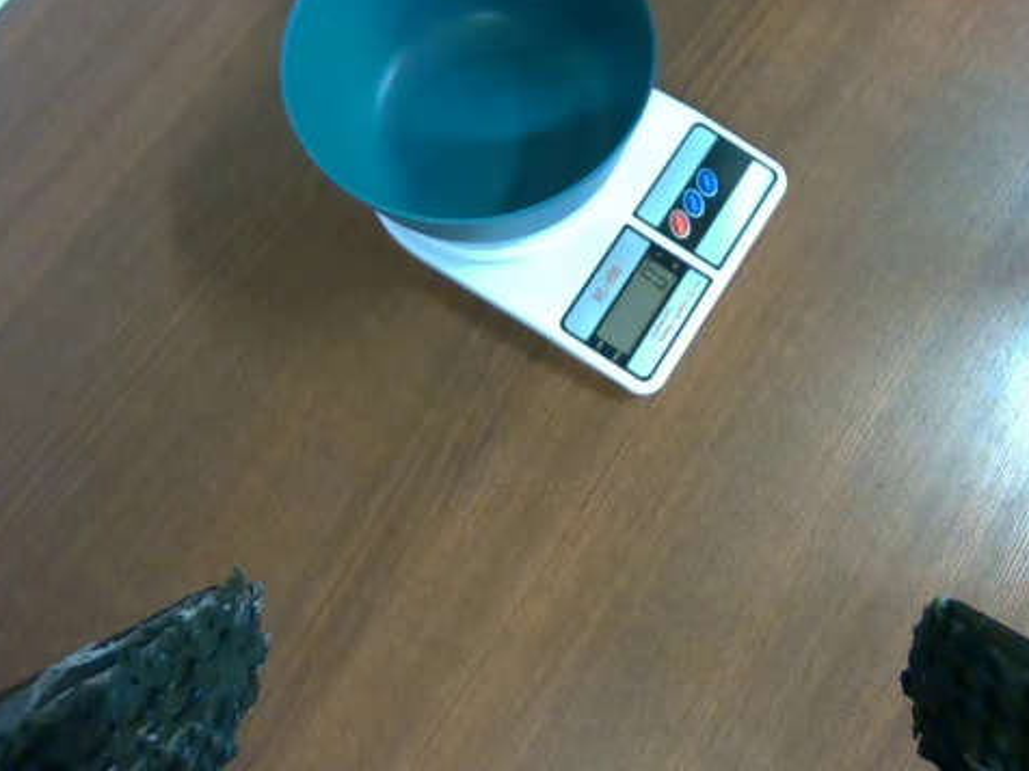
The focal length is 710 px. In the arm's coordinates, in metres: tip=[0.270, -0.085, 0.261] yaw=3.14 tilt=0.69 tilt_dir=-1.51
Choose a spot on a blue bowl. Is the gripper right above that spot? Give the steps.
Blue bowl: pixel (470, 93)
Going straight down, the gripper lands at: (622, 571)
Error right in the image ~ -0.081 m
Error up in the image ~ 0.250 m
Image right, in the arm's axes = (cos(yaw), sin(yaw)) = (cos(3.14), sin(3.14)) = (-1.000, 0.002)
Image up, in the arm's axes = (-sin(yaw), cos(yaw)) = (-0.002, -1.000)
Move = error right * image right + error up * image up = -0.081 * (-1.000, 0.002) + 0.250 * (-0.002, -1.000) = (0.081, -0.250) m
Goal = tip + move = (0.270, -0.085) + (0.081, -0.250) = (0.351, -0.335) m
Distance to move = sqrt(0.081**2 + (-0.250)**2) = 0.263 m
Lined up (within 0.02 m)? 0.263 >= 0.02, so no
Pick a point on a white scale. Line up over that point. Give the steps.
White scale: pixel (612, 281)
Going straight down, the gripper lands at: (622, 571)
Error right in the image ~ -0.005 m
Error up in the image ~ 0.150 m
Image right, in the arm's axes = (cos(yaw), sin(yaw)) = (cos(3.14), sin(3.14)) = (-1.000, 0.002)
Image up, in the arm's axes = (-sin(yaw), cos(yaw)) = (-0.002, -1.000)
Move = error right * image right + error up * image up = -0.005 * (-1.000, 0.002) + 0.150 * (-0.002, -1.000) = (0.005, -0.150) m
Goal = tip + move = (0.270, -0.085) + (0.005, -0.150) = (0.275, -0.235) m
Distance to move = sqrt(0.005**2 + (-0.150)**2) = 0.150 m
Lined up before the move (within 0.02 m)? 0.150 >= 0.02, so no
